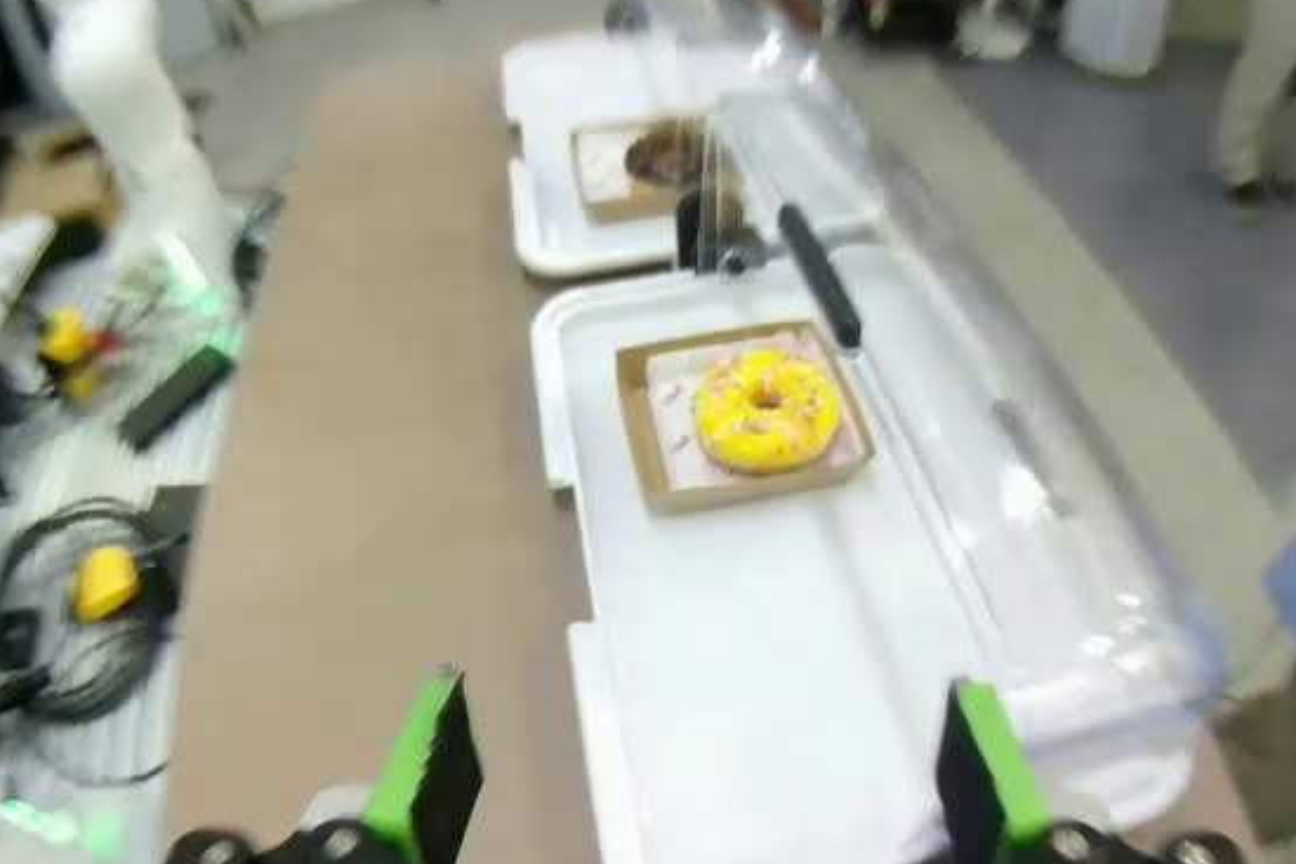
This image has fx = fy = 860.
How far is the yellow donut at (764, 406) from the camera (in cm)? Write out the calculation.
Physical size ≈ 9.1 cm
Edge pixels: (693, 413), (840, 413)
Size in the image = 840 - 693 = 147 px
Depth = focal length · physical size / size in the image = 860 · 9.1 / 147 = 53.2 cm
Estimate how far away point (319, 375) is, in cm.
63.2
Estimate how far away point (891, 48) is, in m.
2.878
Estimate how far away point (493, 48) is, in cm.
102.1
